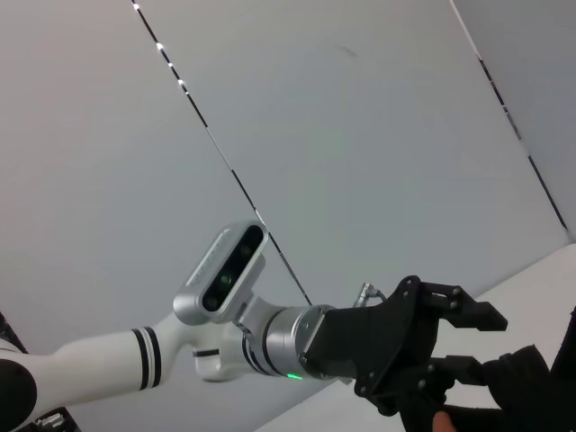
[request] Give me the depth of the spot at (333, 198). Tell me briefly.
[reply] About 83.0 centimetres.
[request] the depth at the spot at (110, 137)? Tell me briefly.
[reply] Roughly 79.1 centimetres.
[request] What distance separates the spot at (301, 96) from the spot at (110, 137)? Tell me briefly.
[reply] Looks like 28.3 centimetres.
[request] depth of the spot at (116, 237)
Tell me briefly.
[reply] 80.4 centimetres, roughly.
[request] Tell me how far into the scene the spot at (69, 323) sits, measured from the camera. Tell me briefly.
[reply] Maybe 80.9 centimetres.
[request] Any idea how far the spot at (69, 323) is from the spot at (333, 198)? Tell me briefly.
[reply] The distance is about 43.2 centimetres.
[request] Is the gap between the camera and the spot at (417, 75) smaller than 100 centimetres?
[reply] yes
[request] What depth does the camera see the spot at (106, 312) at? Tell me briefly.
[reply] Roughly 81.3 centimetres.
